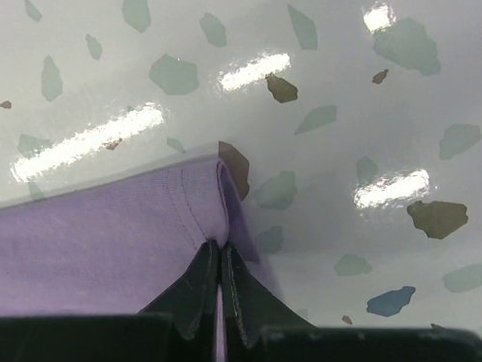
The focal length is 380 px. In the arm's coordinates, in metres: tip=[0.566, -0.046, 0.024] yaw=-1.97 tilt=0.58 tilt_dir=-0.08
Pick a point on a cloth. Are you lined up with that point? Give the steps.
Cloth: at (100, 249)
Spot straight below the gripper: (223, 246)
Offset right in the image ≈ -0.055 m
Offset up in the image ≈ -0.006 m
Image right, in the arm's axes = (cos(yaw), sin(yaw)) = (cos(-1.97), sin(-1.97)) = (-0.389, -0.921)
Image up, in the arm's axes = (-sin(yaw), cos(yaw)) = (0.921, -0.389)
Move = offset right × image right + offset up × image up = -0.055 × (-0.389, -0.921) + (-0.006) × (0.921, -0.389) = (0.016, 0.053) m
New position = tip + move = (0.566, -0.046) + (0.016, 0.053) = (0.582, 0.007) m
Length of the move = √(0.016² + 0.053²) = 0.055 m
Lined up (within 0.02 m)? 0.055 ≥ 0.02, so no
